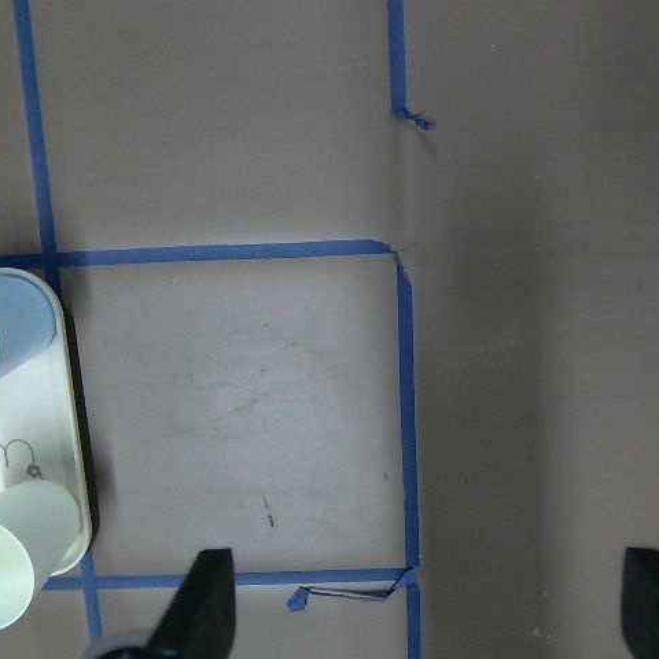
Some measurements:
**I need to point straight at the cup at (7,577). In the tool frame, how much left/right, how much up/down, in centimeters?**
Go 27.0 centimeters left and 13.8 centimeters down.

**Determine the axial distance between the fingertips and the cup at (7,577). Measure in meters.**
About 0.253 meters, forward only.

